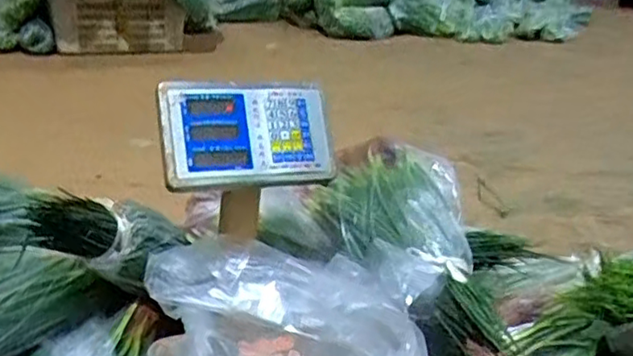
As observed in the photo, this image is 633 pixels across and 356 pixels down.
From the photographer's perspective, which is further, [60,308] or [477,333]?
[60,308]

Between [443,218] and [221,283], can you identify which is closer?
[221,283]

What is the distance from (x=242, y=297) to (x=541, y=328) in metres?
0.467

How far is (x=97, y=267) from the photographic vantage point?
102.1cm

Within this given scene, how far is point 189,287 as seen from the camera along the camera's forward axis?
87.5 centimetres

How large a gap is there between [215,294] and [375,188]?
356mm

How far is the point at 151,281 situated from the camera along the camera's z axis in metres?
0.889

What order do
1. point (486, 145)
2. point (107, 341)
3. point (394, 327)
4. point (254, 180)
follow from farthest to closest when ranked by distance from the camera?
point (486, 145) → point (107, 341) → point (254, 180) → point (394, 327)

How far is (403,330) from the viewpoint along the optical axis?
2.567 feet

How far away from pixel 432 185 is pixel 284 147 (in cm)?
30.2

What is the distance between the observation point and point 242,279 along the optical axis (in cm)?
88.4

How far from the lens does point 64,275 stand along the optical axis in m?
1.058

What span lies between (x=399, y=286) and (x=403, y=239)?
21.3 centimetres

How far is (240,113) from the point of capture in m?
0.899

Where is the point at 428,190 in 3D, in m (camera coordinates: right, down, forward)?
(0.182, 0.020, 1.044)

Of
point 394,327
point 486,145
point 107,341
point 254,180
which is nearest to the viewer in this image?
point 394,327

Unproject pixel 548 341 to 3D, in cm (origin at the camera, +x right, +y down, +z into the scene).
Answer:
(35.5, 25.0, 98.5)

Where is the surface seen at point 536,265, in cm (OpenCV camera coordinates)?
(37.8, 15.0, 110.4)

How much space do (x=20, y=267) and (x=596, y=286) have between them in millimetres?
850

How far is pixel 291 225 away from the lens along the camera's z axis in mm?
1122

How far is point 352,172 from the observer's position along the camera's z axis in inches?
46.17

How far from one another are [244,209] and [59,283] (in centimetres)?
35.2

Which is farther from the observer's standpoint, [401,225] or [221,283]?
[401,225]
